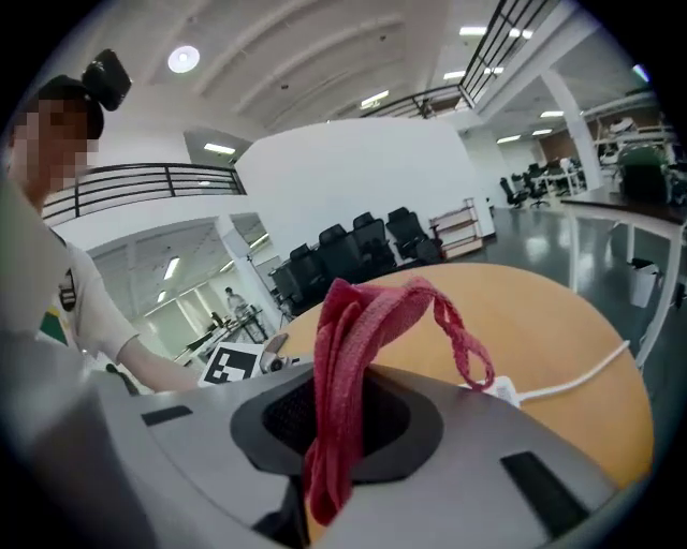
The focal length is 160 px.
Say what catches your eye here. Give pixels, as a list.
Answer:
- cloth (345, 365)

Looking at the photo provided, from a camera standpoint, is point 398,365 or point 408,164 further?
point 408,164

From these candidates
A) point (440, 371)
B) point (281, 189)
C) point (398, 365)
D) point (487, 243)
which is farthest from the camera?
point (281, 189)

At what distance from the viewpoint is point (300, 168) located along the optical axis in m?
2.458

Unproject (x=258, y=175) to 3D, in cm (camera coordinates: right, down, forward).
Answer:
(-161.1, -211.8, 266.9)

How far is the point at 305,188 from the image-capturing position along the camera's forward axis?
2579 millimetres

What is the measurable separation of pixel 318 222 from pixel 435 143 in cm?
237.5

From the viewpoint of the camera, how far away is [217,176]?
102.85 inches

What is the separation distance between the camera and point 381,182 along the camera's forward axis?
7.570 ft

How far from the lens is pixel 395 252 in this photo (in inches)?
88.92

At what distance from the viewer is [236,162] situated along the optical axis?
8.762 feet

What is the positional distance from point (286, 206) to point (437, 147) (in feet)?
9.132

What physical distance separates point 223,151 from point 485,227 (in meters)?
6.767

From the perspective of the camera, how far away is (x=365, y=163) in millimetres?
2231

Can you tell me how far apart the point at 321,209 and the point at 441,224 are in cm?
203.9

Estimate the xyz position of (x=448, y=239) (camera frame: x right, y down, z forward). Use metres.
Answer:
(1.794, -0.709, 2.355)

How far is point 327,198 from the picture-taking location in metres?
2.582

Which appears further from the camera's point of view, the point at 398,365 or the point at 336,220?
the point at 336,220
